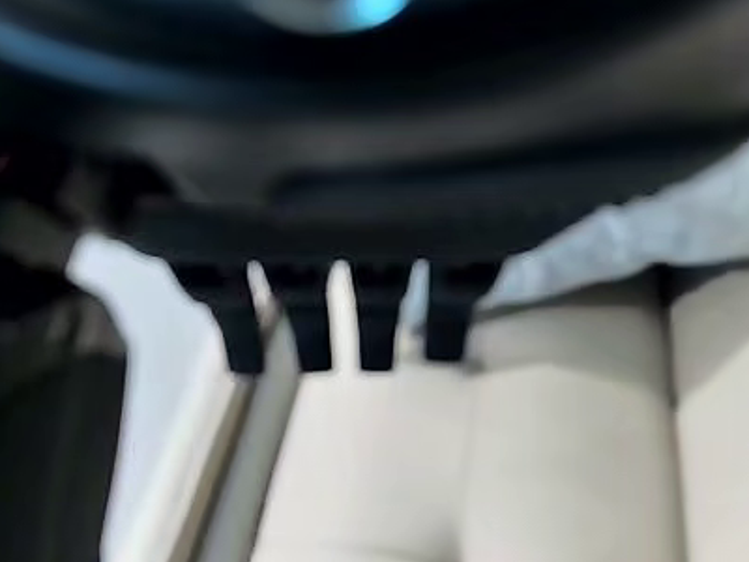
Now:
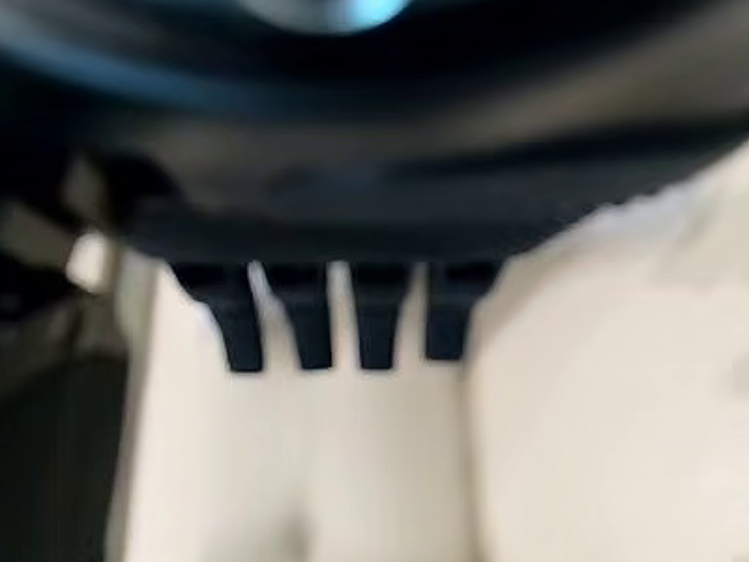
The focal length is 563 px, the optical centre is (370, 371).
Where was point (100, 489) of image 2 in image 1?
on the gripper
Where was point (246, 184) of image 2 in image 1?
on the gripper
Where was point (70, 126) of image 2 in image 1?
on the gripper
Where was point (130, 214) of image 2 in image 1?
on the gripper
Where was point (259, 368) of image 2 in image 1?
on the gripper
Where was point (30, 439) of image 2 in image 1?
on the gripper
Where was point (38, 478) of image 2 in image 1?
on the gripper
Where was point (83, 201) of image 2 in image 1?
on the gripper
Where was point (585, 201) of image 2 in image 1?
on the gripper
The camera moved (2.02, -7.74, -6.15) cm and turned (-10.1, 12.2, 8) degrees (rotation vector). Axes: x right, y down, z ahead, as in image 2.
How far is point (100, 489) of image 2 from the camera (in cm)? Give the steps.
In image 1: it moves with the camera, so can't triangulate
Estimated depth ≈ 7.8 cm
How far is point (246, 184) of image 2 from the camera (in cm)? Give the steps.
In image 1: it moves with the camera, so can't triangulate
Estimated depth ≈ 6.1 cm
